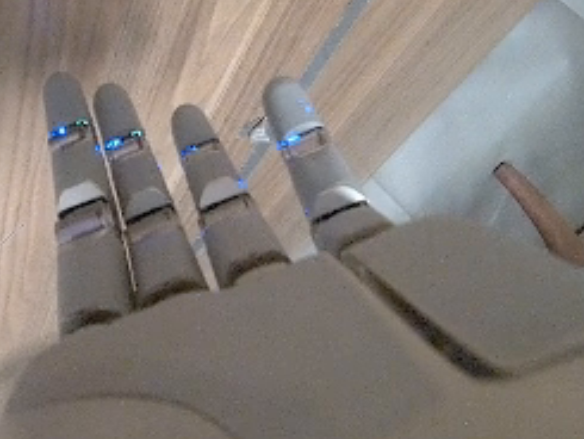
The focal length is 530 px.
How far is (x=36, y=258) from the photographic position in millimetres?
313

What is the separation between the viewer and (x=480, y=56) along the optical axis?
572 mm

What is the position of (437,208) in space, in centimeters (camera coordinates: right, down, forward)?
(14.3, -1.4, 67.4)

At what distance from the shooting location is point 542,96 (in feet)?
1.879

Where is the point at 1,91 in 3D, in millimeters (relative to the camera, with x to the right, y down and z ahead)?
(-111, -45, 184)

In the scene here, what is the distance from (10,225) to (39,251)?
0.152ft

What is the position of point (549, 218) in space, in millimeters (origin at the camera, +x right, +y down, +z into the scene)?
(216, -6, 605)

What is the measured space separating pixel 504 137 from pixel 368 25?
291 millimetres

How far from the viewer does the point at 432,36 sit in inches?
17.53

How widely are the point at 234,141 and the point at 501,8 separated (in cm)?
25.9

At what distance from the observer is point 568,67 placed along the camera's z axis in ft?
1.803

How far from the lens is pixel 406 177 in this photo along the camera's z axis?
0.683m

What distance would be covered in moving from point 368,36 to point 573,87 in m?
0.252

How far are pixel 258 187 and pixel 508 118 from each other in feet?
0.877

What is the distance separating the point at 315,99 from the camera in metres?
0.401

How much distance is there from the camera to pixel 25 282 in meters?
0.328

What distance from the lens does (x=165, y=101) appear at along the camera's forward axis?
271 mm
